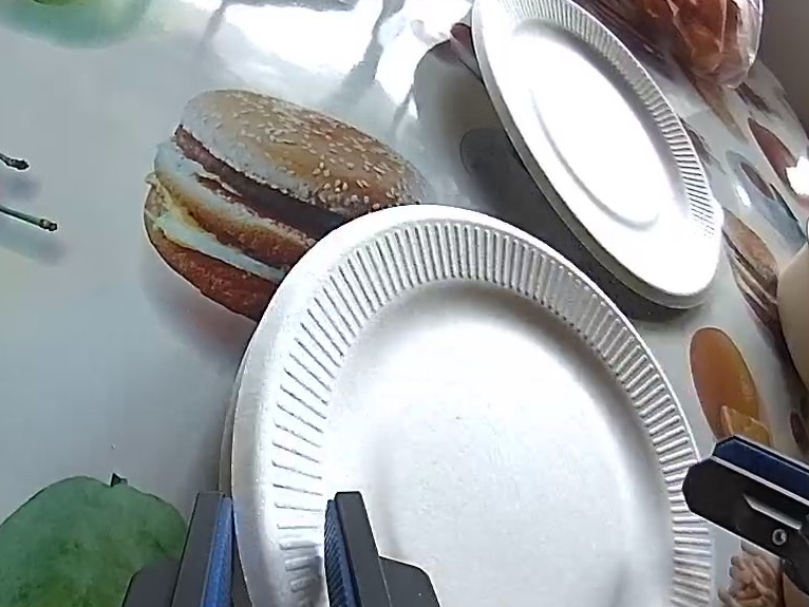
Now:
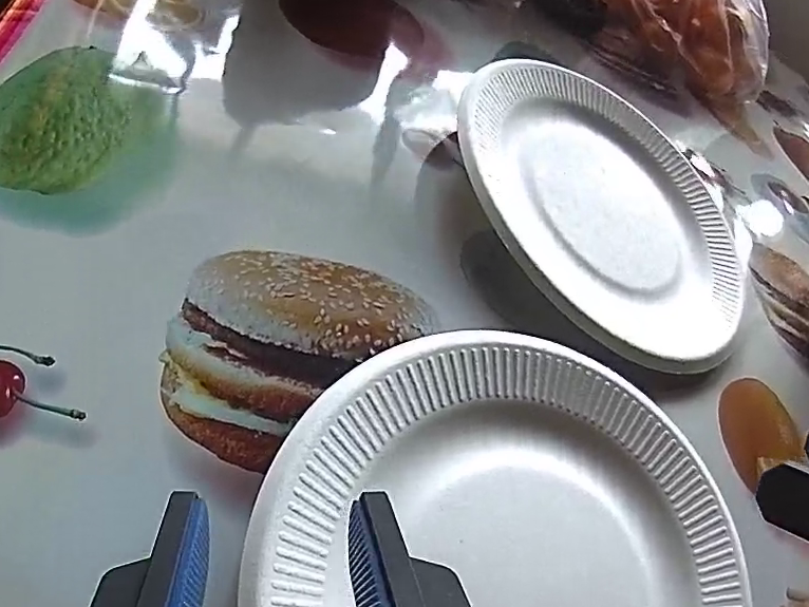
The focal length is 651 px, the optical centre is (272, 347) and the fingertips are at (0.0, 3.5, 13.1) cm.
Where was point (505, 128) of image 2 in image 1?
[513, 38]
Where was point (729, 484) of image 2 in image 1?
[698, 422]
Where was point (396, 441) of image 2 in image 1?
[387, 310]
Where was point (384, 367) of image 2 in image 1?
[379, 230]
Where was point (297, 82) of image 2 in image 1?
out of view
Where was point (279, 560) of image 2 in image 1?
[275, 439]
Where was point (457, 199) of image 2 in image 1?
[458, 94]
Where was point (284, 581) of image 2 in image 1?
[281, 461]
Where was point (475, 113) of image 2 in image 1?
[488, 16]
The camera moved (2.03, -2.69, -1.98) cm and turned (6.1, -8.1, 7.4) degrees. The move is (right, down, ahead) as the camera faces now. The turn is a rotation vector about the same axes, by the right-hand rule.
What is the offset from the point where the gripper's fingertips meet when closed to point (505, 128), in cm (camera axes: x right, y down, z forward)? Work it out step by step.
Same point in image 1: (513, 38)
Lens distortion: too large to triangulate
Depth by eye ≈ 27.1 cm
Right of the camera ≈ 10.6 cm
Down from the camera ≈ -10.0 cm
From the fingertips = (right, down, depth) − fingertips = (10.6, -10.0, 27.1) − (0.0, 3.5, 13.1) = (10.6, -13.5, 14.0) cm
Between the fingers? no
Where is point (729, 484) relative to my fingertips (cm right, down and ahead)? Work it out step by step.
Same point in image 1: (698, 422)
Lens distortion: too large to triangulate
Depth by eye ≈ 21.4 cm
Right of the camera ≈ 18.7 cm
Down from the camera ≈ 5.6 cm
From the fingertips = (right, down, depth) − fingertips = (18.7, 5.6, 21.4) − (0.0, 3.5, 13.1) = (18.7, 2.1, 8.3) cm
Between the fingers? no
